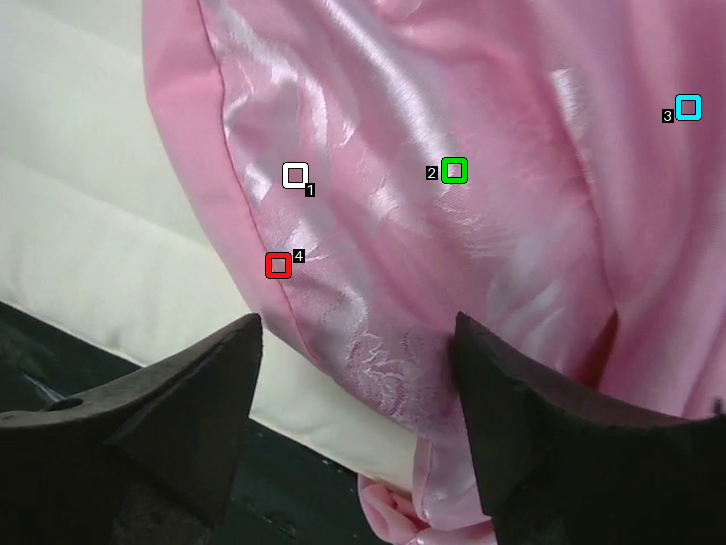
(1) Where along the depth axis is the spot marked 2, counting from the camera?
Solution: I'd say 15.3 centimeters.
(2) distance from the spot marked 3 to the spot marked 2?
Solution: They're about 7.8 centimeters apart.
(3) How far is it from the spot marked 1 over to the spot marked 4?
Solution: Roughly 3.2 centimeters.
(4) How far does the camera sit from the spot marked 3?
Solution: It's about 14.4 centimeters away.
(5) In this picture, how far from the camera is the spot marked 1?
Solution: The spot marked 1 sits about 15.6 centimeters away.
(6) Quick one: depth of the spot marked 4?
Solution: About 15.2 centimeters from the camera.
